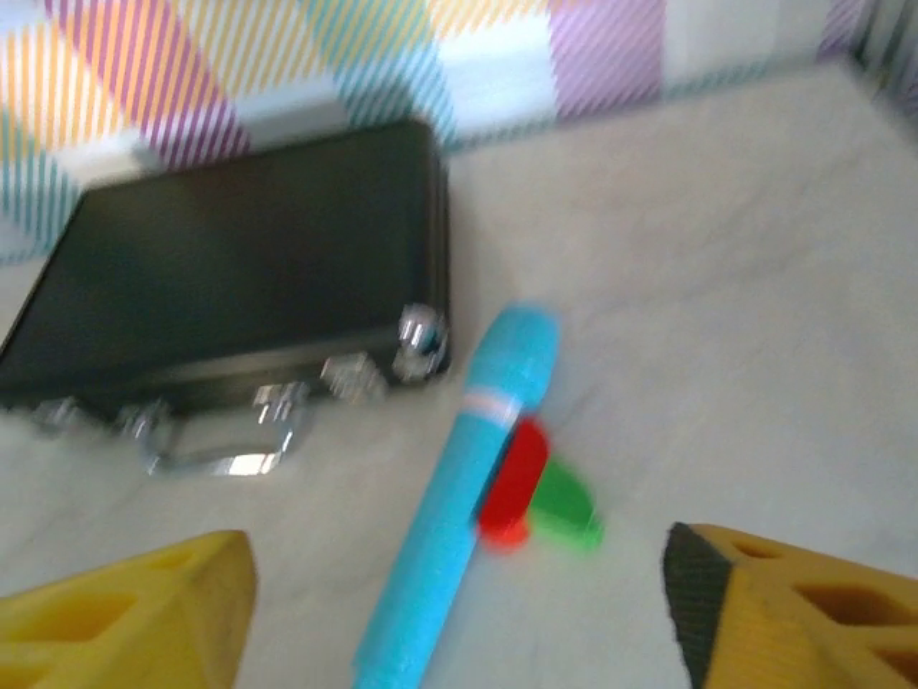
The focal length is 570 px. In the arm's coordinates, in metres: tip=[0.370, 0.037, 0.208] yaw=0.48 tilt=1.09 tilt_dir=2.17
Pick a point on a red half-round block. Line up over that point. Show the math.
Red half-round block: at (502, 524)
Where the gripper would land: (557, 676)
Error right in the image ≈ -0.017 m
Error up in the image ≈ 0.061 m
Image right, in the arm's axes = (cos(yaw), sin(yaw)) = (cos(0.48), sin(0.48)) = (0.887, 0.462)
Image up, in the arm's axes = (-sin(yaw), cos(yaw)) = (-0.462, 0.887)
Move = error right × image right + error up × image up = -0.017 × (0.887, 0.462) + 0.061 × (-0.462, 0.887) = (-0.043, 0.046) m
Target = tip + move = (0.370, 0.037) + (-0.043, 0.046) = (0.327, 0.083) m
Distance to move = √((-0.043)² + 0.046²) = 0.063 m
Lined up already (within 0.02 m)? 0.063 ≥ 0.02, so no
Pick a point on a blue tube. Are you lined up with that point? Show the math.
Blue tube: at (514, 358)
Where the gripper would land: (557, 676)
Error right in the image ≈ -0.004 m
Error up in the image ≈ 0.143 m
Image right, in the arm's axes = (cos(yaw), sin(yaw)) = (cos(0.48), sin(0.48)) = (0.887, 0.462)
Image up, in the arm's axes = (-sin(yaw), cos(yaw)) = (-0.462, 0.887)
Move = error right × image right + error up × image up = -0.004 × (0.887, 0.462) + 0.143 × (-0.462, 0.887) = (-0.070, 0.125) m
Target = tip + move = (0.370, 0.037) + (-0.070, 0.125) = (0.300, 0.162) m
Distance to move = √((-0.070)² + 0.125²) = 0.143 m
Lined up (within 0.02 m)? 0.143 ≥ 0.02, so no
